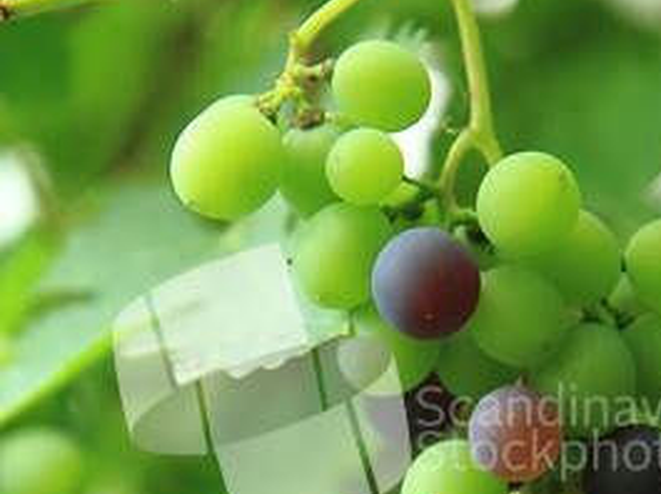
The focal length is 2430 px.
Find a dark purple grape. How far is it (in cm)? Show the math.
Pixel: (425, 283)
Edge pixels: (402, 233), (447, 335)
Apparent span = sqrt((447 - 402)^2 + (335 - 233)^2) = 111 px
Physical span: about 1.5 cm
Depth = focal length * physical span / apparent span = 2430 * 1.5 / 111 = 32.8 cm
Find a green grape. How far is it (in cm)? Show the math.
Pixel: (228, 160)
Edge pixels: (200, 213), (253, 108)
Apparent span = sqrt((253 - 200)^2 + (213 - 108)^2) = 118 px
Physical span: about 1.6 cm
Depth = focal length * physical span / apparent span = 2430 * 1.6 / 118 = 32.9 cm
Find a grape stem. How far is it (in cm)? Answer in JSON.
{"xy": [467, 36], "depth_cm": 34.3}
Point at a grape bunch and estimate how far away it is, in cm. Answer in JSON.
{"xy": [507, 375], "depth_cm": 33.6}
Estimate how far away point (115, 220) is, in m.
0.468
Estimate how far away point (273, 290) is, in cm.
36.9
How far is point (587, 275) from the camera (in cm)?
33.8
